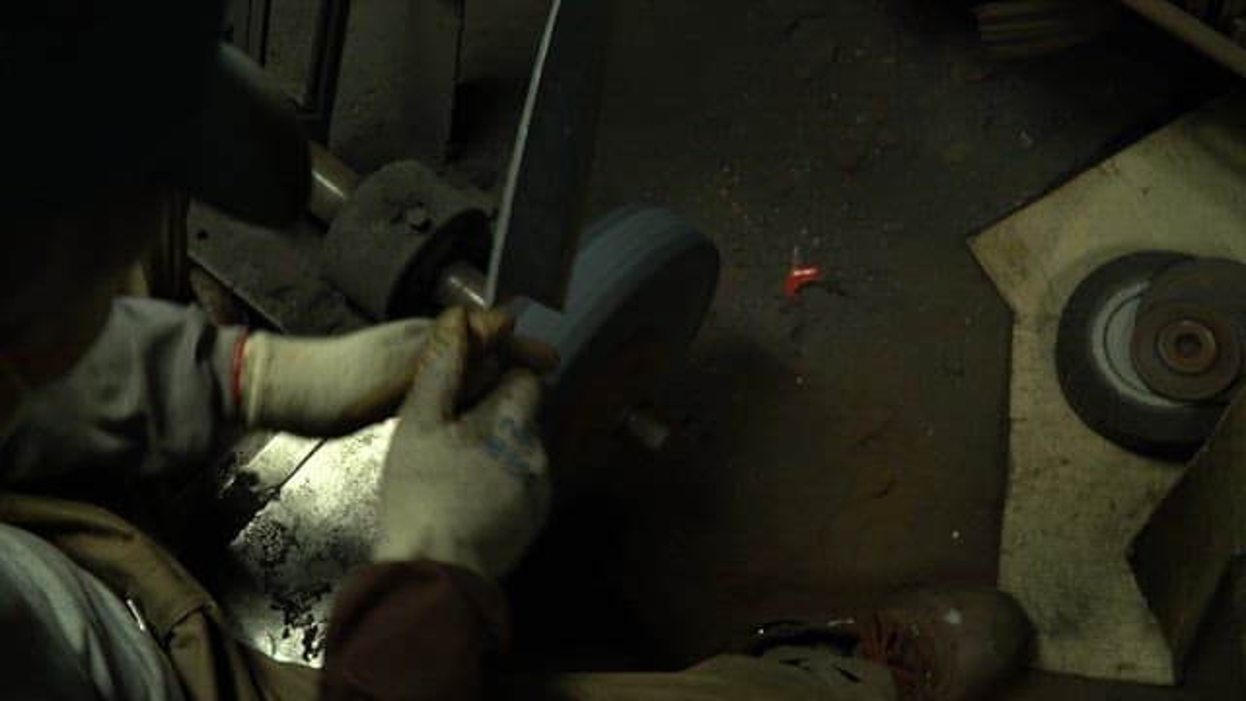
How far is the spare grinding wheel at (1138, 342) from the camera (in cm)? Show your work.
Edges: (1155, 250), (1155, 459)
True span: about 35.0 cm
Apparent span = 459 - 250 = 209 px
Focal length: about 1280 px
Distance = focal length * true span / apparent span = 1280 * 35.0 / 209 = 214.4 cm
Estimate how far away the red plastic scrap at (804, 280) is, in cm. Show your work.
Edges: (784, 291), (820, 268)
True span: about 7.8 cm
Apparent span = sqrt((820 - 784)^2 + (291 - 268)^2) = 43 px
Distance = focal length * true span / apparent span = 1280 * 7.8 / 43 = 232.2 cm
